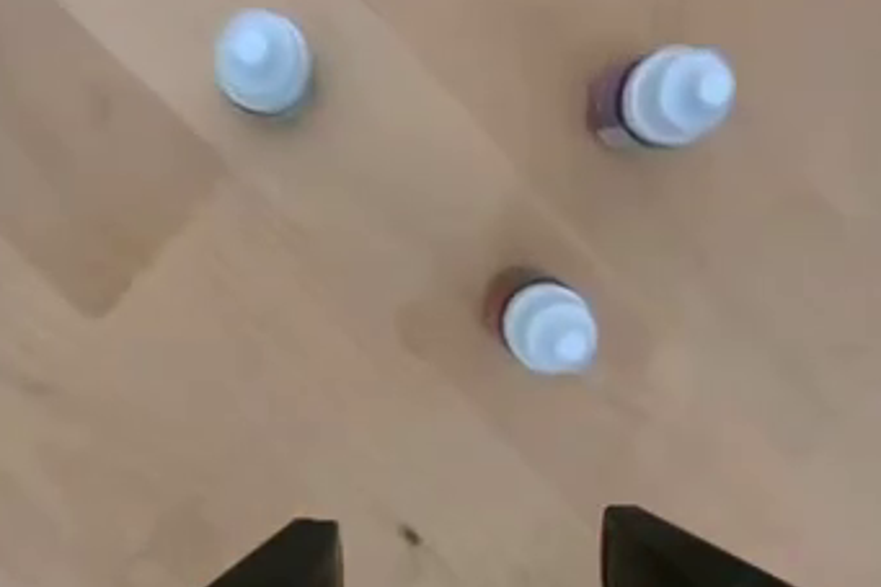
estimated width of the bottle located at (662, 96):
1.8 cm
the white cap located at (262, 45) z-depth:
15.4 cm
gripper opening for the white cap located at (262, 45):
1.8 cm
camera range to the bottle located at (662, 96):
16.2 cm
